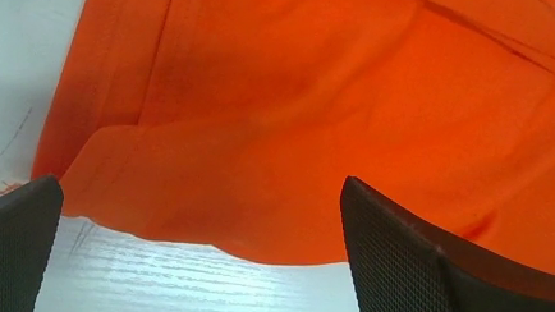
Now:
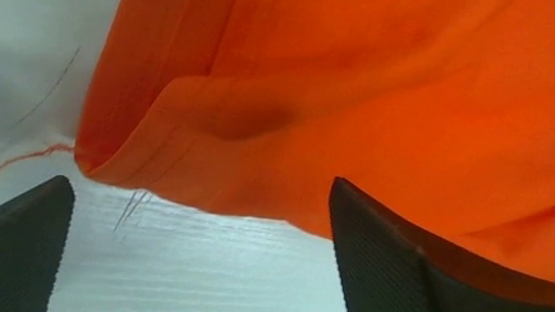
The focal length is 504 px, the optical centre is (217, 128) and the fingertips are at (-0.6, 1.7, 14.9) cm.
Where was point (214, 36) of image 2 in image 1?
[138, 95]
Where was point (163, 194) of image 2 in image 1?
[102, 220]
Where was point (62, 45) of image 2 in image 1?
[17, 106]
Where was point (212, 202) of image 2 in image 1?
[144, 228]
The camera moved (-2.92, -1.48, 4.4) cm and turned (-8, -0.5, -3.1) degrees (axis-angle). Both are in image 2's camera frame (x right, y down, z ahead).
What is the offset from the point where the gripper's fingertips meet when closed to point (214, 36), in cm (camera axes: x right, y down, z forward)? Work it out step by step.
Same point in image 1: (138, 95)
Lens distortion: small
Without the rotation = (138, 95) rotated by (8, 0.5, 3.1) degrees = (145, 19)
Disparity in x = 145 - 214 = -69 px
Pixels from centre = 145 - 217 = -72 px
Depth = (focal length · move right - pixels from centre · move ahead) / disparity = (504 · (-2.92) - (-72) · 4.4) / (-69) = (-1471.68 - (-316.8)) / (-69) = -1154.88 / (-69) = 16.7 cm
Right of the camera = (x - centre x) · depth / focal length = (214 - 217) · 16.7 / 504 = -0.1 cm
Down from the camera = (y - centre y) · depth / focal length = (36 - 128) · 16.7 / 504 = -3.0 cm
Offset = (right, down, depth) - fingertips = (-0.1, -3.0, 16.7) - (-0.6, 1.7, 14.9) = (0.5, -4.7, 1.8) cm
Between the fingers? no
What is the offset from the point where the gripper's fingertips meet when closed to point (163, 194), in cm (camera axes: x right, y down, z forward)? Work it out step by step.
Same point in image 1: (102, 220)
Lens distortion: small
Without the rotation = (102, 220) rotated by (8, 0.5, 3.1) degrees = (105, 142)
Disparity in x = 105 - 163 = -58 px
Pixels from centre = 105 - 217 = -112 px
Depth = (focal length · move right - pixels from centre · move ahead) / disparity = (504 · (-2.92) - (-112) · 4.4) / (-58) = (-1471.68 - (-492.8)) / (-58) = -978.88 / (-58) = 16.9 cm
Right of the camera = (x - centre x) · depth / focal length = (163 - 217) · 16.9 / 504 = -1.8 cm
Down from the camera = (y - centre y) · depth / focal length = (194 - 128) · 16.9 / 504 = 2.2 cm
Offset = (right, down, depth) - fingertips = (-1.8, 2.2, 16.9) - (-0.6, 1.7, 14.9) = (-1.2, 0.5, 2.0) cm
Between the fingers? maybe
